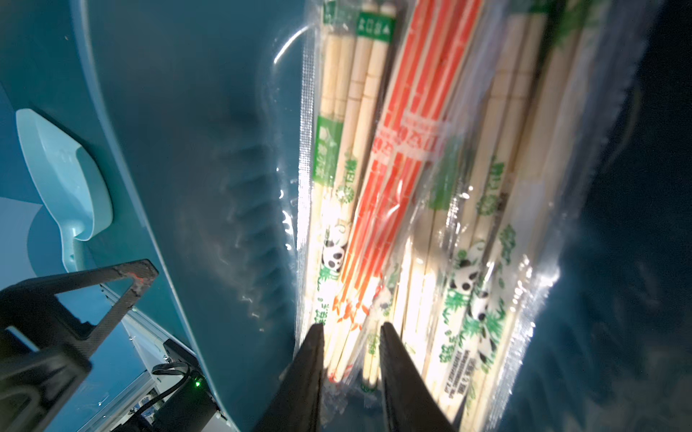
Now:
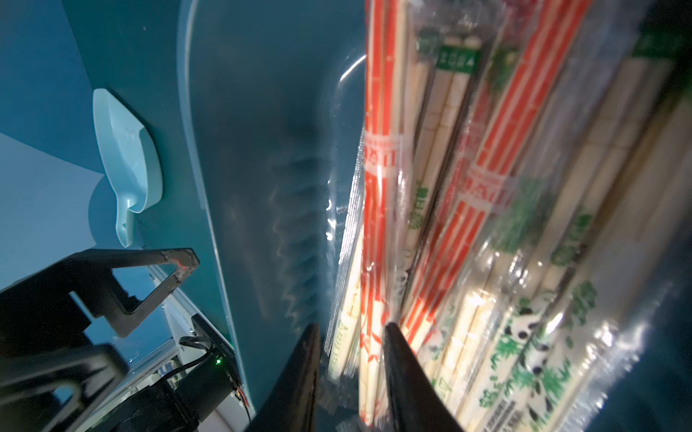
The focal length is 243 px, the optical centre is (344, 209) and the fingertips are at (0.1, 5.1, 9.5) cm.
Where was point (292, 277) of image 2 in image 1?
[253, 272]
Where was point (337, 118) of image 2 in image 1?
[279, 104]
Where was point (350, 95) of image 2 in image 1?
[287, 79]
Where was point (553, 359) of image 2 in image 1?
[491, 302]
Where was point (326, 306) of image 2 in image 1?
[294, 297]
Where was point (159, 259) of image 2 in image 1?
[112, 275]
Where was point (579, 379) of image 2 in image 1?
[512, 315]
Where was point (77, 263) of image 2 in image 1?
[12, 294]
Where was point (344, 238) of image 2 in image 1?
[299, 222]
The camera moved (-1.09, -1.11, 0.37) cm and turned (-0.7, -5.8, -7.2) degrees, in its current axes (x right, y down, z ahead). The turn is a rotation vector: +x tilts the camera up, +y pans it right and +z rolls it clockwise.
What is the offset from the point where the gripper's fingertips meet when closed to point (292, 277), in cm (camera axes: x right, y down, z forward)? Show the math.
Same point in image 1: (253, 272)
Lens distortion: small
Without the rotation = (253, 272) rotated by (0.7, 5.8, 7.2) degrees = (274, 257)
Parallax in y = 257 - 277 = -20 px
Pixels from centre = 257 - 209 = 48 px
Depth = (focal length * move down - pixels from centre * move ahead) / parallax = (243 * (-1.11) - 48 * 0.37) / (-20) = (-269.73 - 17.76) / (-20) = -287.49 / (-20) = 14.4 cm
Right of the camera: about -3.1 cm
Down from the camera: about 3.8 cm
Offset = (right, down, depth) - fingertips = (-3.1, 3.8, 14.4) - (0.1, 5.1, 9.5) = (-3.2, -1.3, 4.9) cm
Would closing now pinch that exact spot? no
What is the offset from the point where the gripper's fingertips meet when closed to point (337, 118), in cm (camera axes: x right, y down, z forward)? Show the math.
Same point in image 1: (279, 104)
Lens distortion: small
Without the rotation = (279, 104) rotated by (0.7, 5.8, 7.2) degrees = (318, 97)
Parallax in y = 97 - 118 = -21 px
Pixels from centre = 97 - 209 = -112 px
Depth = (focal length * move down - pixels from centre * move ahead) / parallax = (243 * (-1.11) - (-112) * 0.37) / (-21) = (-269.73 - (-41.44)) / (-21) = -228.29 / (-21) = 10.9 cm
Right of the camera: about -0.3 cm
Down from the camera: about -3.8 cm
Offset = (right, down, depth) - fingertips = (-0.3, -3.8, 10.9) - (0.1, 5.1, 9.5) = (-0.4, -8.9, 1.4) cm
Would closing now pinch that exact spot? no
